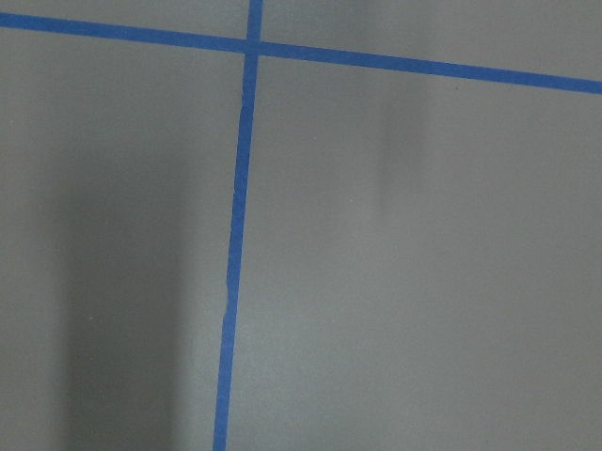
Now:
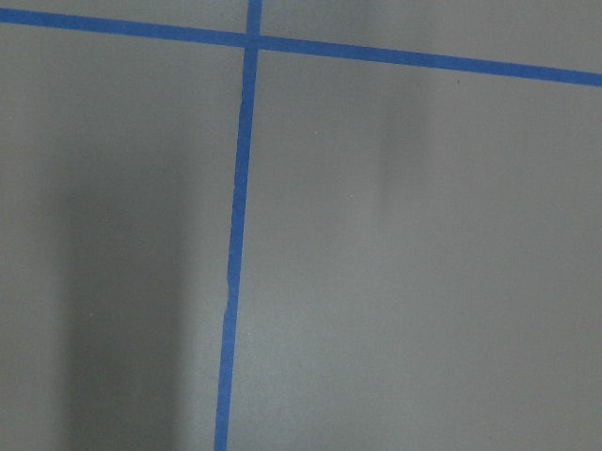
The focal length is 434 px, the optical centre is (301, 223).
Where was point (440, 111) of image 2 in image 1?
[438, 117]
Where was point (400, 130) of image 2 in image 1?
[398, 136]
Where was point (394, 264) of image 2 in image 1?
[392, 268]
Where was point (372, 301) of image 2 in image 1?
[370, 305]
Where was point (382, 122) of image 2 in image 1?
[381, 128]
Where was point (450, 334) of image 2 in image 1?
[447, 338]
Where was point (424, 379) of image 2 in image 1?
[422, 382]
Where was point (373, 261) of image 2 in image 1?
[372, 266]
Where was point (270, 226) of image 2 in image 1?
[269, 231]
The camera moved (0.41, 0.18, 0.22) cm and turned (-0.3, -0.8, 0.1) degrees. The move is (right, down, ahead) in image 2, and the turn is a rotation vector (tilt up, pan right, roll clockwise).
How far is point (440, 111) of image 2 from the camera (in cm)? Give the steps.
In image 1: (438, 117)
Lens distortion: small
Corrected for the turn = (438, 117) rotated by (0.3, 0.8, -0.1) degrees = (445, 114)
Disparity in x = 445 - 440 = 5 px, too small to triangulate
Depth by eye ~ 31.7 cm
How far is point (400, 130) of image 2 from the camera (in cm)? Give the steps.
In image 1: (398, 136)
Lens distortion: small
Corrected for the turn = (398, 136) rotated by (0.3, 0.8, -0.1) degrees = (404, 133)
Disparity in x = 404 - 400 = 4 px, too small to triangulate
Depth by eye ~ 31.6 cm
